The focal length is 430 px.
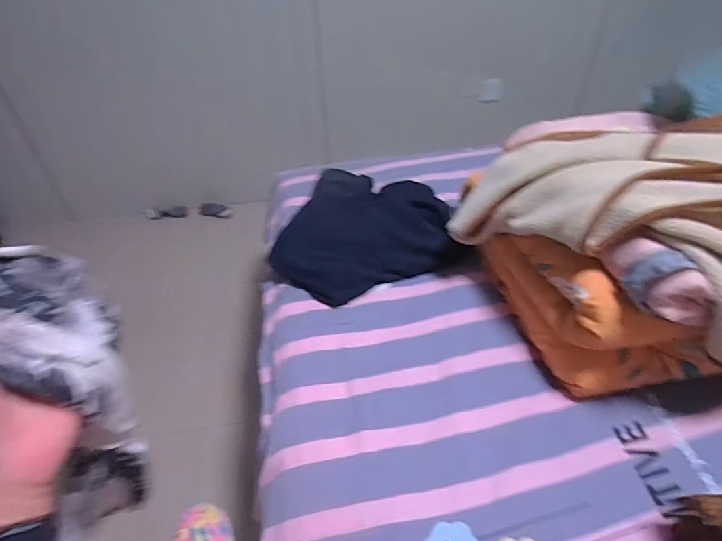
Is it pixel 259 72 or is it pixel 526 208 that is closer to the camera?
pixel 526 208

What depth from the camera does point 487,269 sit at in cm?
83.6

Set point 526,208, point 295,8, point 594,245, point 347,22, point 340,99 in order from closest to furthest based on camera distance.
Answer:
point 594,245 < point 526,208 < point 295,8 < point 347,22 < point 340,99

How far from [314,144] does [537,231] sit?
1260mm

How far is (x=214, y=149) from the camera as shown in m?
1.75

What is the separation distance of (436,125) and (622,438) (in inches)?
63.99

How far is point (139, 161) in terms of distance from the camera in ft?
5.69

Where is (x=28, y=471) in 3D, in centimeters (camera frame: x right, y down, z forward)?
(-19.8, 12.0, 25.8)

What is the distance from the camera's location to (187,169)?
1777mm

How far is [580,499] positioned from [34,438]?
0.62 metres

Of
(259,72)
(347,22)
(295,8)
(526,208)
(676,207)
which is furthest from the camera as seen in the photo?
(347,22)

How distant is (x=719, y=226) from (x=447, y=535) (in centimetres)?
51.9

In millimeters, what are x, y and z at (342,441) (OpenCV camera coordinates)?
(-27, 251, 636)

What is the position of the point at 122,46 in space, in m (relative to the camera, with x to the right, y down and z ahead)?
(-0.850, -0.800, 1.545)

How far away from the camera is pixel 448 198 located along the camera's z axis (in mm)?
986

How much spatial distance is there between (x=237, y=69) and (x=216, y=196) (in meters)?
0.50

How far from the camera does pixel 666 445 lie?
2.021ft

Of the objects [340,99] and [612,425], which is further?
[340,99]

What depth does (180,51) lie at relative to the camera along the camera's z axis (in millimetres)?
1587

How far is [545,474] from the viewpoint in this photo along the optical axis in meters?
0.60

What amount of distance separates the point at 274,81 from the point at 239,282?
79.5cm

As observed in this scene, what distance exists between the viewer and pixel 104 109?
1615 mm
